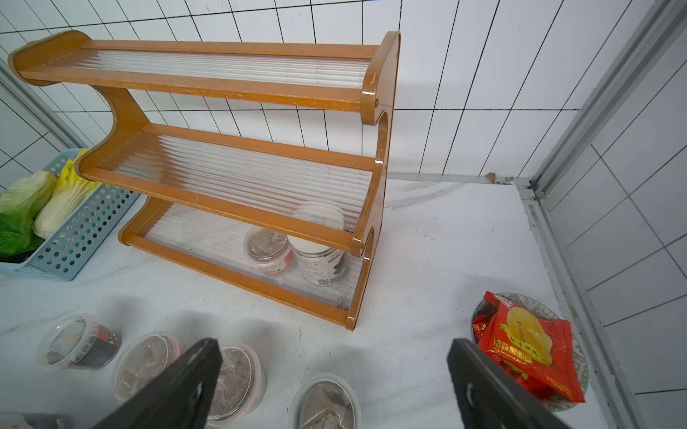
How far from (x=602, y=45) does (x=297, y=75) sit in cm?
44.7

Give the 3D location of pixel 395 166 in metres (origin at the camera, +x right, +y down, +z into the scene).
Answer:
(0.144, -0.106, 0.563)

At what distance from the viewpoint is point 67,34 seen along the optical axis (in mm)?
344

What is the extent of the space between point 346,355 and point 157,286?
14.30 inches

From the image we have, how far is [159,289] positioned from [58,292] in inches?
8.14

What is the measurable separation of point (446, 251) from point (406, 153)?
0.22 m

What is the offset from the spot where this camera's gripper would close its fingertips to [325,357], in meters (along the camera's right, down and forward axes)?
(-0.013, 0.142, 0.251)

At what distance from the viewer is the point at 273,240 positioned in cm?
38.4

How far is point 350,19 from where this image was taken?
0.38 meters

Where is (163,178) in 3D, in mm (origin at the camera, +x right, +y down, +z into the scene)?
(-277, -54, 390)

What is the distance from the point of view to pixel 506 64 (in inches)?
14.96

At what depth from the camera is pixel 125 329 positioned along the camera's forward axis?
400 mm

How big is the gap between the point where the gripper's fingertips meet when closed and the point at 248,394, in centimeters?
25.4

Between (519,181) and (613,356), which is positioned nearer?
(613,356)

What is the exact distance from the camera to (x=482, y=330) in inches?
11.60

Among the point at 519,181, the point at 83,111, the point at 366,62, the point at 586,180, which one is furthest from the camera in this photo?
the point at 83,111

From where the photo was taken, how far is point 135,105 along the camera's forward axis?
1.455 ft

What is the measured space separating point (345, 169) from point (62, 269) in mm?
562

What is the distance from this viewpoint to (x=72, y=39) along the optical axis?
34.8 centimetres

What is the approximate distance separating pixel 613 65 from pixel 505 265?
0.32 metres

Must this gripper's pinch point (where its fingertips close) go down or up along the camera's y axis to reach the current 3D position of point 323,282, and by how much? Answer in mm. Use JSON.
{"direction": "down", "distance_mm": 49}

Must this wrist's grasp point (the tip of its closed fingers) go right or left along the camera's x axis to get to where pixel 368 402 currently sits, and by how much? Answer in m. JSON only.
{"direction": "right", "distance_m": 0.044}

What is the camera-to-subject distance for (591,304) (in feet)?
1.25

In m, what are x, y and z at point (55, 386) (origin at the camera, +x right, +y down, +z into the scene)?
(-0.416, 0.241, 0.358)

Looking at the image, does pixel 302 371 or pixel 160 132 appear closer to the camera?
pixel 302 371

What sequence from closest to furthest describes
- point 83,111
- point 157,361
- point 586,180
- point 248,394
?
1. point 248,394
2. point 157,361
3. point 586,180
4. point 83,111

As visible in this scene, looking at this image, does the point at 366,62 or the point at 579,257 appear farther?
the point at 579,257
